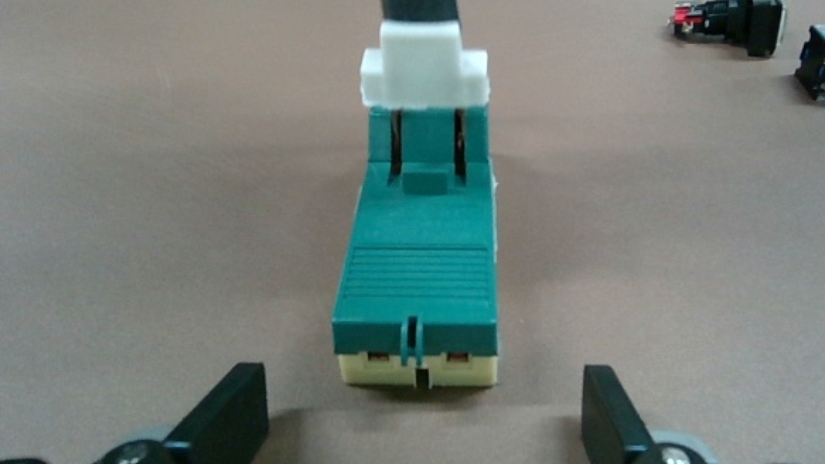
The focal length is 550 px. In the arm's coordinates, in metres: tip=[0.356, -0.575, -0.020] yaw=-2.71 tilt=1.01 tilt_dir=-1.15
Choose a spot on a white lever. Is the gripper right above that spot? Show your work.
White lever: pixel (426, 72)
Going straight down, the gripper lands at: (422, 398)
Error right in the image ≈ 0.002 m
Error up in the image ≈ 0.062 m
Image right, in the arm's axes = (cos(yaw), sin(yaw)) = (cos(-2.71), sin(-2.71)) = (-0.908, -0.418)
Image up, in the arm's axes = (-sin(yaw), cos(yaw)) = (0.418, -0.908)
Move = error right × image right + error up × image up = 0.002 × (-0.908, -0.418) + 0.062 × (0.418, -0.908) = (0.024, -0.057) m
Target = tip + move = (0.356, -0.575) + (0.024, -0.057) = (0.380, -0.632) m
Length of the move = √(0.024² + (-0.057)²) = 0.062 m
Lined up (within 0.02 m)? 0.062 ≥ 0.02, so no
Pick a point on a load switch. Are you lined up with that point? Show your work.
Load switch: pixel (418, 272)
Going straight down, the gripper lands at: (422, 398)
Error right in the image ≈ -0.001 m
Error up in the image ≈ 0.015 m
Image right, in the arm's axes = (cos(yaw), sin(yaw)) = (cos(-2.71), sin(-2.71)) = (-0.908, -0.418)
Image up, in the arm's axes = (-sin(yaw), cos(yaw)) = (0.418, -0.908)
Move = error right × image right + error up × image up = -0.001 × (-0.908, -0.418) + 0.015 × (0.418, -0.908) = (0.007, -0.013) m
Target = tip + move = (0.356, -0.575) + (0.007, -0.013) = (0.363, -0.588) m
Length of the move = √(0.007² + (-0.013)²) = 0.015 m
Lined up (within 0.02 m)? 0.015 < 0.02, so yes
